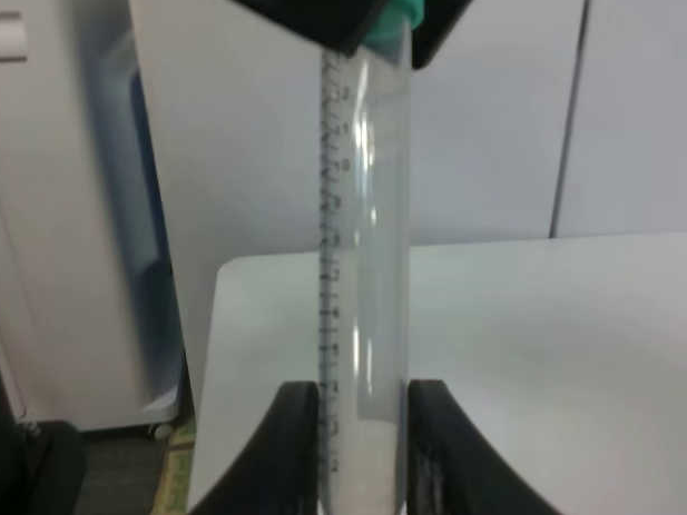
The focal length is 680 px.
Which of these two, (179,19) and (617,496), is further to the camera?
(179,19)

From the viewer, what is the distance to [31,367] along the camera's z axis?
3.537ft

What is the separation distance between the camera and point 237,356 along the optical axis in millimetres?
513

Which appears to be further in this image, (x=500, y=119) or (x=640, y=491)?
(x=500, y=119)

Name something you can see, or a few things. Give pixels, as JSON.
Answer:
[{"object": "clear graduated tube", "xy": [362, 266]}]

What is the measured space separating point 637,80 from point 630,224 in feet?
0.49

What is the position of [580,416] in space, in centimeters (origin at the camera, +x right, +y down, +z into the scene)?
(3.8, 2.6, 11.0)

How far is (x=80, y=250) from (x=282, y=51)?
51.9 centimetres

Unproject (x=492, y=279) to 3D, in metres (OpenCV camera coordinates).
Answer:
(0.134, 0.020, 0.611)

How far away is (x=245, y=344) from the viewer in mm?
526

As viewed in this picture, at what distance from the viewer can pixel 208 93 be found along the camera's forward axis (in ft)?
1.98

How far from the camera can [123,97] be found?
983 millimetres

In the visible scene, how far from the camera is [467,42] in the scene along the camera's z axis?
58.3 centimetres

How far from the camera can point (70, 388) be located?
111.0cm

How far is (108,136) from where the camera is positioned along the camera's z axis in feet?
3.06

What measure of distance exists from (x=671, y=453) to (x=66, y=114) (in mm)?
877

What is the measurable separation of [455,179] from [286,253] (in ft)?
0.61

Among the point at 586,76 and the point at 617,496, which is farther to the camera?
the point at 586,76
